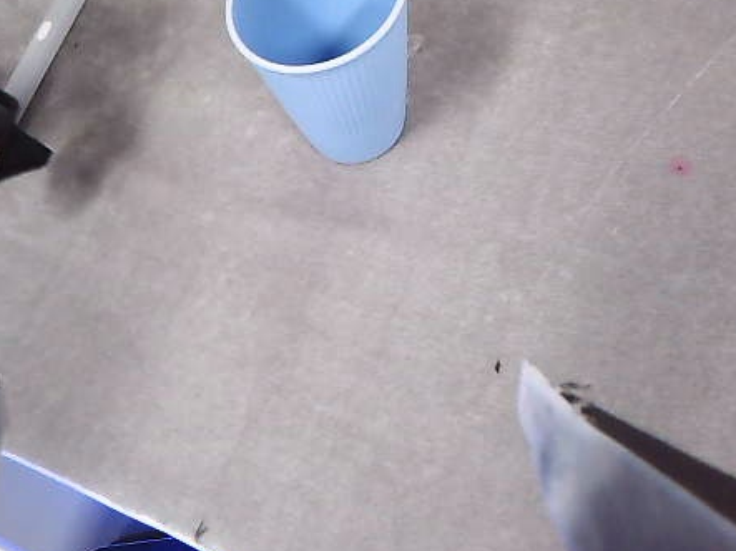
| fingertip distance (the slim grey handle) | 43 centimeters |
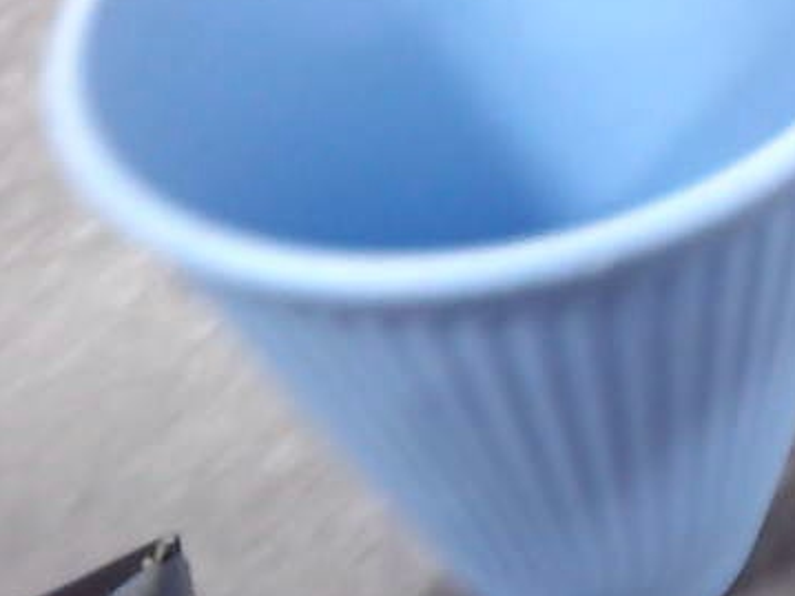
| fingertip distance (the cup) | 6 centimeters |
